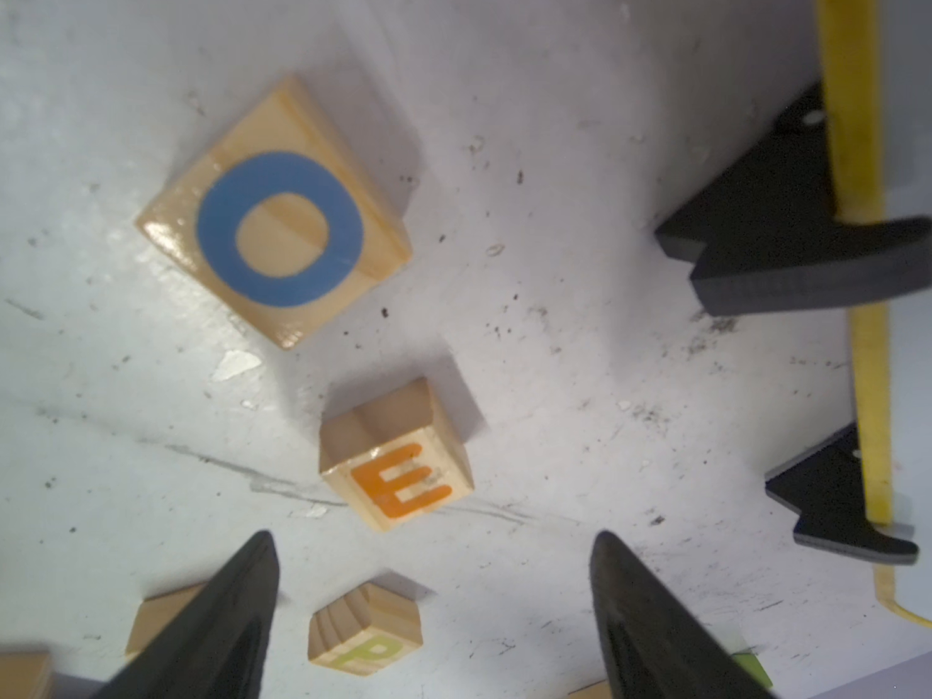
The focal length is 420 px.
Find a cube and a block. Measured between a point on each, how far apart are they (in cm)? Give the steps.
Cube: pixel (363, 634), depth ≈ 14.4 cm
Block: pixel (275, 220), depth ≈ 6.4 cm
Gap in the image plane ≈ 11.5 cm
Depth gap = 14.4 - 6.4 = 8.0 cm
Total distance = √(gap in the image plane² + depth gap²) = √(11.5² + 8.0²) = 14.0 cm
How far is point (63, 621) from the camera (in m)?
0.132
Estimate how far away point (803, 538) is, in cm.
15.3
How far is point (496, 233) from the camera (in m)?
0.088
